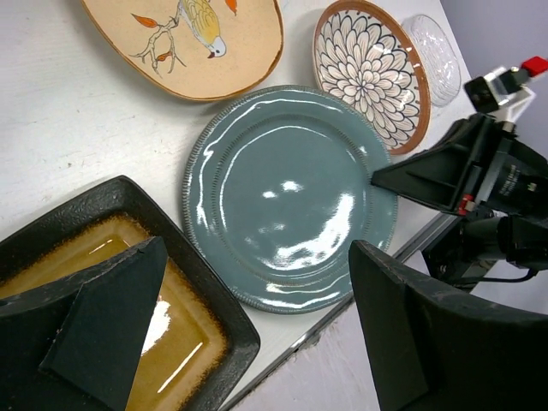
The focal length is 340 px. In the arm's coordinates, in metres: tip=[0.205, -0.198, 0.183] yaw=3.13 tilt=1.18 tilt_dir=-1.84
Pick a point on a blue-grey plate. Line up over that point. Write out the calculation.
Blue-grey plate: at (278, 193)
Where the gripper would land: (160, 264)
Gap right in the image ≈ 0.113 m
Gap up in the image ≈ 0.077 m
Image right, in the arm's axes = (cos(yaw), sin(yaw)) = (cos(3.13), sin(3.13)) = (-1.000, 0.012)
Image up, in the arm's axes = (-sin(yaw), cos(yaw)) = (-0.012, -1.000)
Move = gap right × image right + gap up × image up = 0.113 × (-1.000, 0.012) + 0.077 × (-0.012, -1.000) = (-0.114, -0.076) m
Target = tip + move = (0.205, -0.198) + (-0.114, -0.076) = (0.091, -0.274) m
Distance to move = √((-0.114)² + (-0.076)²) = 0.137 m
Lined up to begin with (within 0.02 m)? 0.137 ≥ 0.02, so no
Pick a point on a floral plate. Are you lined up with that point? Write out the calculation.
Floral plate: at (368, 66)
Where the gripper would land: (160, 264)
Gap right in the image ≈ 0.252 m
Gap up in the image ≈ 0.273 m
Image right, in the arm's axes = (cos(yaw), sin(yaw)) = (cos(3.13), sin(3.13)) = (-1.000, 0.012)
Image up, in the arm's axes = (-sin(yaw), cos(yaw)) = (-0.012, -1.000)
Move = gap right × image right + gap up × image up = 0.252 × (-1.000, 0.012) + 0.273 × (-0.012, -1.000) = (-0.255, -0.270) m
Target = tip + move = (0.205, -0.198) + (-0.255, -0.270) = (-0.050, -0.468) m
Distance to move = √((-0.255)² + (-0.270)²) = 0.371 m
Lined up (within 0.02 m)? 0.371 ≥ 0.02, so no
